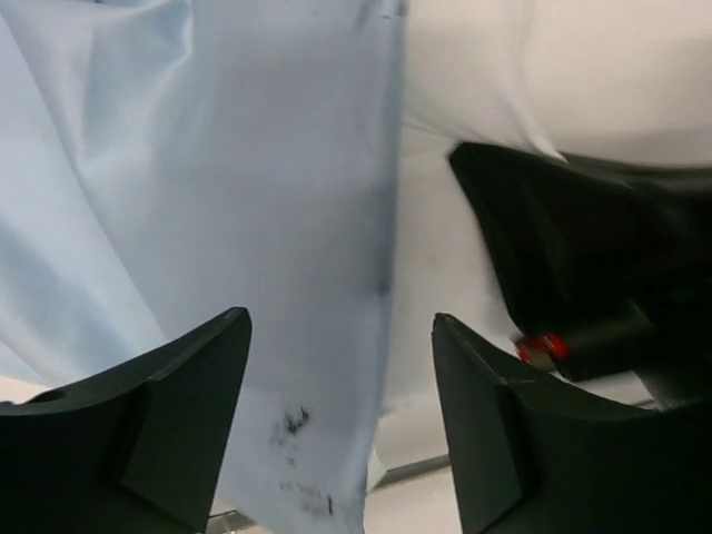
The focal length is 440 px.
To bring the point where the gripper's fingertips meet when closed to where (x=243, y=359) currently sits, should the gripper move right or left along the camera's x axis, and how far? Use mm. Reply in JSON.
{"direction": "left", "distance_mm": 31}

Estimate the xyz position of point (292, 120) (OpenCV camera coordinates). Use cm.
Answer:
(-2.6, -6.2, 18.0)

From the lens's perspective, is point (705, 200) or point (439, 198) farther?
point (439, 198)

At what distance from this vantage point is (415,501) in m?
0.431

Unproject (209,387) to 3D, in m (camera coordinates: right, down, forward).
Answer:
(-0.037, 0.029, 0.110)

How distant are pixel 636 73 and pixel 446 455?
1.202ft

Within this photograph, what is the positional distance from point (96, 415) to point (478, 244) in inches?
6.86

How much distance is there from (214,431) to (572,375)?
115 millimetres

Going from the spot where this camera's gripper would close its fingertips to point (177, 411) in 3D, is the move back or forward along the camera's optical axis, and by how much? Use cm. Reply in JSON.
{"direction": "back", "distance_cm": 5.8}

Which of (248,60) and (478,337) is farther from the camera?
(248,60)

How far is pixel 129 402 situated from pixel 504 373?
71 mm

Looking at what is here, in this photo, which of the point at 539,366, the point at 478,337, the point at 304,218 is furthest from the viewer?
the point at 304,218

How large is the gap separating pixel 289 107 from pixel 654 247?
0.460 ft

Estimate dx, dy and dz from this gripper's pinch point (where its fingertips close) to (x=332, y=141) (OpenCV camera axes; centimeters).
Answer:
(-0.4, -6.9, 2.9)

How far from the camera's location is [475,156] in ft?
0.590

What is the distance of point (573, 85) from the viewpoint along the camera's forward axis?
17.4cm

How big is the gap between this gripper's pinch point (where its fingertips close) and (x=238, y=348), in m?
0.034

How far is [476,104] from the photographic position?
0.170 meters

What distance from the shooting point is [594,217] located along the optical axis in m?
0.146

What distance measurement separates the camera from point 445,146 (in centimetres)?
18.7

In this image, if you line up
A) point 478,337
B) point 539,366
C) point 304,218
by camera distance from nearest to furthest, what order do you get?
point 478,337
point 539,366
point 304,218

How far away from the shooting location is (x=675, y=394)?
12.6 cm

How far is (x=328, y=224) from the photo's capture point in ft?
0.632

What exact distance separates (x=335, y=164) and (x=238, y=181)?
4.6 cm

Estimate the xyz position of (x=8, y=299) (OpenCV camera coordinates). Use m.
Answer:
(-0.209, 0.017, 0.259)

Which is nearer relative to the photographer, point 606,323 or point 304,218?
point 606,323

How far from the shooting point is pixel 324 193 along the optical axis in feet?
0.613
